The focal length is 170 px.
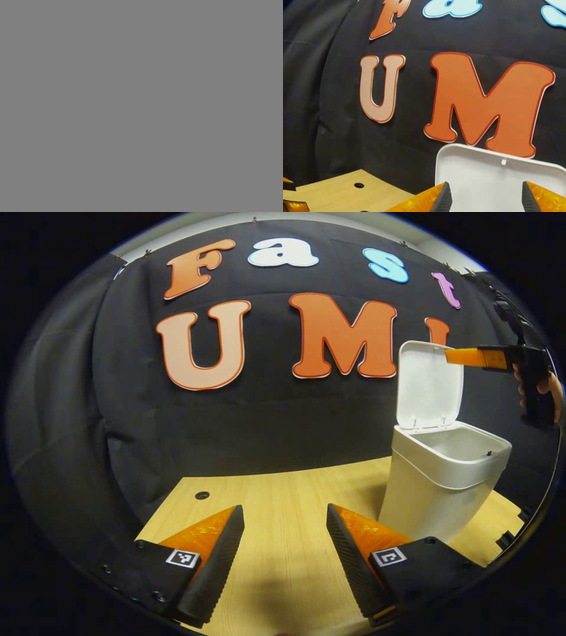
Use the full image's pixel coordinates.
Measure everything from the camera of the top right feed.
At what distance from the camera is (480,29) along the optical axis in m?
0.40

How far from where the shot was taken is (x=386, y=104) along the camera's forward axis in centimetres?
63.1

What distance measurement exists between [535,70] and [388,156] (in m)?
0.66

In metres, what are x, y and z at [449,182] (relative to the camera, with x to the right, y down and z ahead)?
(0.028, 0.123, 0.207)

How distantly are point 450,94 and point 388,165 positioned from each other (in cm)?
49.1

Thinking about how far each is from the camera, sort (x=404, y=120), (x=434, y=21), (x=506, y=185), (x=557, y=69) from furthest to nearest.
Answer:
(x=404, y=120)
(x=434, y=21)
(x=557, y=69)
(x=506, y=185)

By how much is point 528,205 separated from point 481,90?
360 millimetres

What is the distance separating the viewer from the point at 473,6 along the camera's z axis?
0.41 metres

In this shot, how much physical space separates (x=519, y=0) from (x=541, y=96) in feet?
1.13

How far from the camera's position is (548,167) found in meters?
0.12

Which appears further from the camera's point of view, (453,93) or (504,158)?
(453,93)

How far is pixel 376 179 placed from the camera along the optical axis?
80.5cm

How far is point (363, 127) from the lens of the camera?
76.2 centimetres

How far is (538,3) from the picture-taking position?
29.2 centimetres

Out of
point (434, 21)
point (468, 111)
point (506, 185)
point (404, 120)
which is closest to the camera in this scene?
point (506, 185)

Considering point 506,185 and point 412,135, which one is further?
point 412,135

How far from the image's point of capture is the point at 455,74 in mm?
449

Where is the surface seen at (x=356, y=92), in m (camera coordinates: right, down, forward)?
(-0.347, -0.078, 0.765)

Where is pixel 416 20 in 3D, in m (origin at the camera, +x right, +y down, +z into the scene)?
(-0.063, -0.358, 0.535)

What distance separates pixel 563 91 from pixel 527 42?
17.6 centimetres

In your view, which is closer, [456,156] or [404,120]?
[456,156]

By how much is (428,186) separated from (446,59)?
20.96 inches

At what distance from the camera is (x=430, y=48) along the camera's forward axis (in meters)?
0.50
